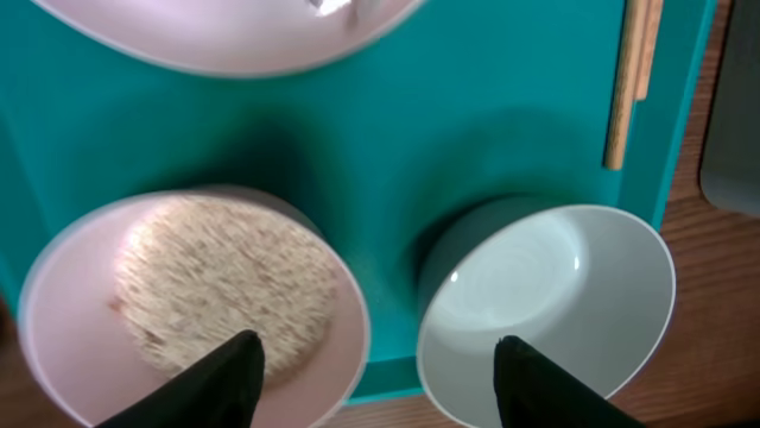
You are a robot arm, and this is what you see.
Vertical offset of the pink plate at pixel (90,372) w.r.t. gripper axis, end-effector frame.
Answer:
down 4.9 cm
Say whether the white cup at pixel (548,272) is less than 10 cm from the pincer tips.
Answer:
no
Along the direction of approach, how far does the pink plate at pixel (90,372) lie ahead of the tips?
Answer:
about 3.6 cm
To get my fingers lined up with the pink plate at pixel (90,372), which way and how far do I move sideways?
Answer:
left 11.3 cm
